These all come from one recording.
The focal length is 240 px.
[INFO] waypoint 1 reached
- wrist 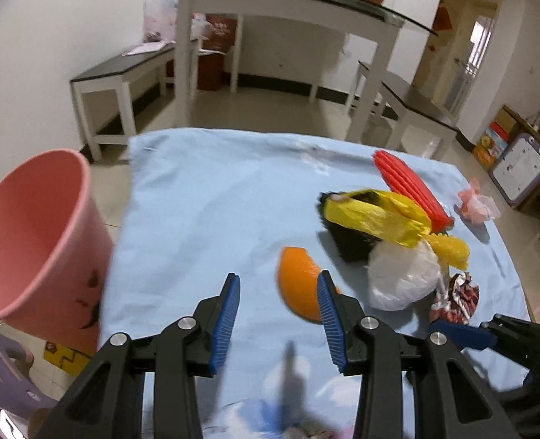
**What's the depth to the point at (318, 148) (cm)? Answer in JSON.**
{"result_cm": 28.4}

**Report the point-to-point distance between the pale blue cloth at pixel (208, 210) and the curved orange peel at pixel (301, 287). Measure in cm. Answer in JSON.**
{"result_cm": 10.9}

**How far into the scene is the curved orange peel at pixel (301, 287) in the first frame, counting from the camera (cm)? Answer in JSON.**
{"result_cm": 16.6}

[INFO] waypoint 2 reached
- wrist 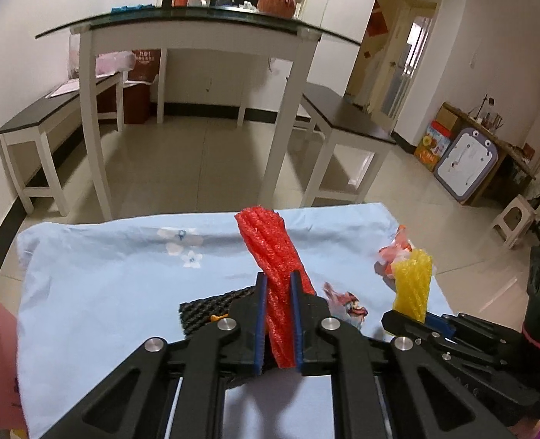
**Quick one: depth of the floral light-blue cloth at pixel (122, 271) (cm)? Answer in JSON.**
{"result_cm": 20.1}

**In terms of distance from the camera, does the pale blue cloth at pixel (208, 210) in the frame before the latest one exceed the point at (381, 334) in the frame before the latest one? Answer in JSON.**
{"result": true}

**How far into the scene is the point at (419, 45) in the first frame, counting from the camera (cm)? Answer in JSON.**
{"result_cm": 119.6}

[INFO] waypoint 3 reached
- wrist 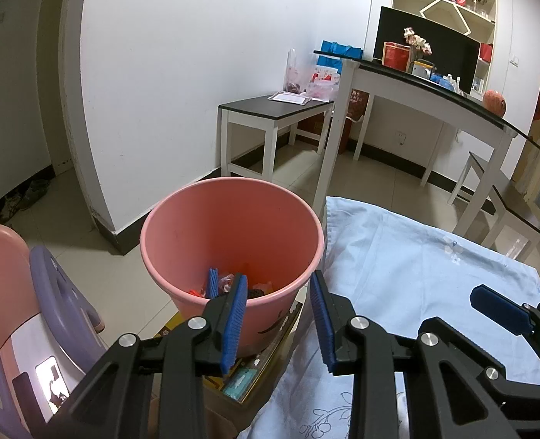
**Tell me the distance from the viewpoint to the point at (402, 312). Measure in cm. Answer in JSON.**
{"result_cm": 23.7}

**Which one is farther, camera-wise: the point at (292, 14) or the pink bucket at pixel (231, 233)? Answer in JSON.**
{"result": "point at (292, 14)"}

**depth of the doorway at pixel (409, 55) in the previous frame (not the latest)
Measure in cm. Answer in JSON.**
{"result_cm": 220.8}

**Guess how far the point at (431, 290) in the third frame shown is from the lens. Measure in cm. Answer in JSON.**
{"result_cm": 26.4}

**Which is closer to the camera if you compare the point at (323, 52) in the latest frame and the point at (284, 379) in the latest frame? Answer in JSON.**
{"result": "point at (284, 379) in the latest frame"}

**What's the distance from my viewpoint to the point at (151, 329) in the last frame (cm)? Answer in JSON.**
{"result_cm": 62.1}

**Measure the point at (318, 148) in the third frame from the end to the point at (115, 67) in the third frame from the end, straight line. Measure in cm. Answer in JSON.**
{"result_cm": 92.7}

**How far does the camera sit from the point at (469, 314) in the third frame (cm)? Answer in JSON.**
{"result_cm": 22.9}

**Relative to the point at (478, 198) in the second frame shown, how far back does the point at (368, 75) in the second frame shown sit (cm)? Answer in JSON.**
{"result_cm": 85.9}

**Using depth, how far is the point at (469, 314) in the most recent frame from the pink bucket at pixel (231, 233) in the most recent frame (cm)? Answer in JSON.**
{"result_cm": 40.5}

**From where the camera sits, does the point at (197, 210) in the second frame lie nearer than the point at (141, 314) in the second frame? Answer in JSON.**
{"result": false}

